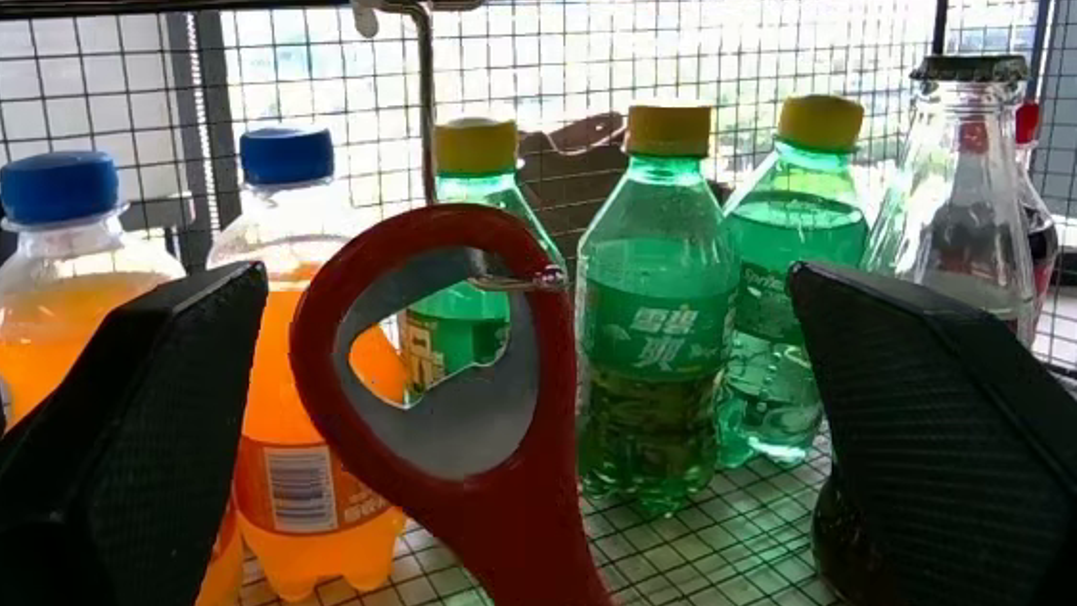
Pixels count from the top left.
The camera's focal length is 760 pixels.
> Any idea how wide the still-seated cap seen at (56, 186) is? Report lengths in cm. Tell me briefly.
I'd say 2.0 centimetres.
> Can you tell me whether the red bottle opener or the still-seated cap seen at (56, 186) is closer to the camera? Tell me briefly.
the red bottle opener
